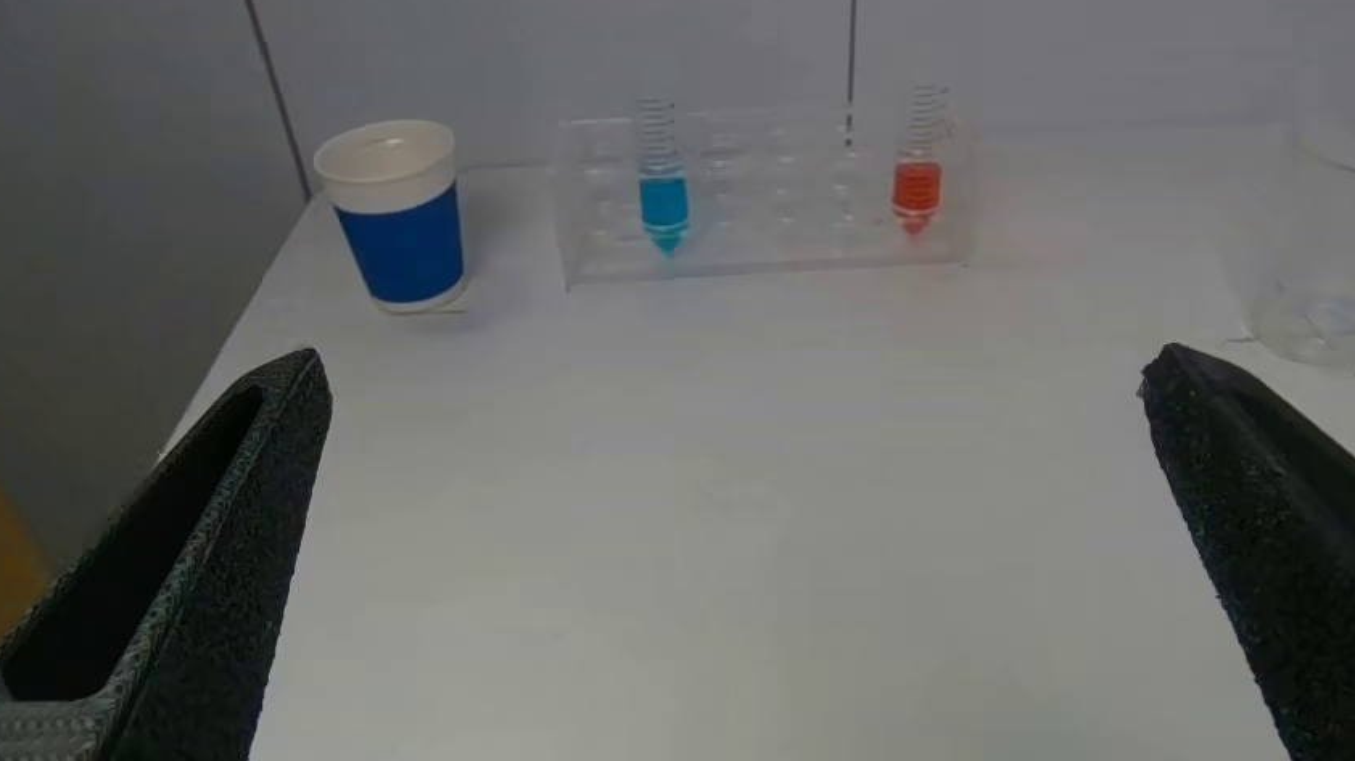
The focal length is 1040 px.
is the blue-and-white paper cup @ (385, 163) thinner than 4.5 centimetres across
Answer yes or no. no
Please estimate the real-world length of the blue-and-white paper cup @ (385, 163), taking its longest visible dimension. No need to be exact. 11 centimetres
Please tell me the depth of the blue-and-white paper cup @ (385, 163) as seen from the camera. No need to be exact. 59 centimetres
